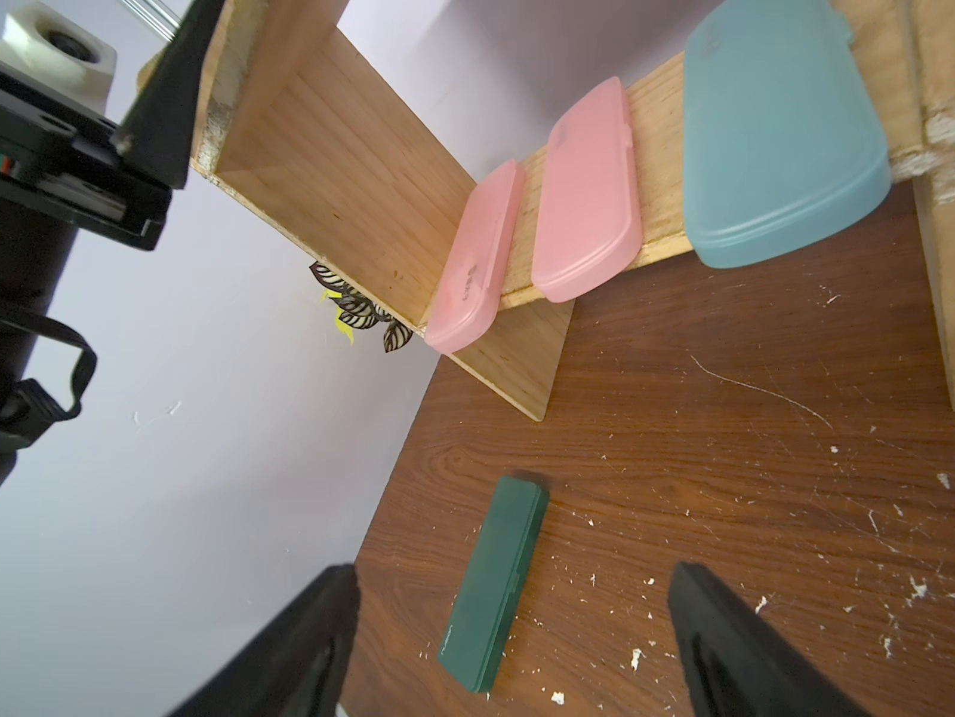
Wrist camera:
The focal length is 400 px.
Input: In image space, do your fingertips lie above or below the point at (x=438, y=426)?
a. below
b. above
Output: a.
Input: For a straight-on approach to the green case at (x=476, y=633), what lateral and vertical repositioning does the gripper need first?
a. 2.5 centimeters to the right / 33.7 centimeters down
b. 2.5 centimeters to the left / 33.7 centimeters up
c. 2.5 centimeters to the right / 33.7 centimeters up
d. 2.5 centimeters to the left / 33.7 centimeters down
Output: d.
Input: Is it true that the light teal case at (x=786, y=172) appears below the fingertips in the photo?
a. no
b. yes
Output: a.
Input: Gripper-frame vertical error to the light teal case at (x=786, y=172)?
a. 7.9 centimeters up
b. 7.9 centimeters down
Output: a.
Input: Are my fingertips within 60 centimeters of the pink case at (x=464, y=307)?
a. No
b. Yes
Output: b.
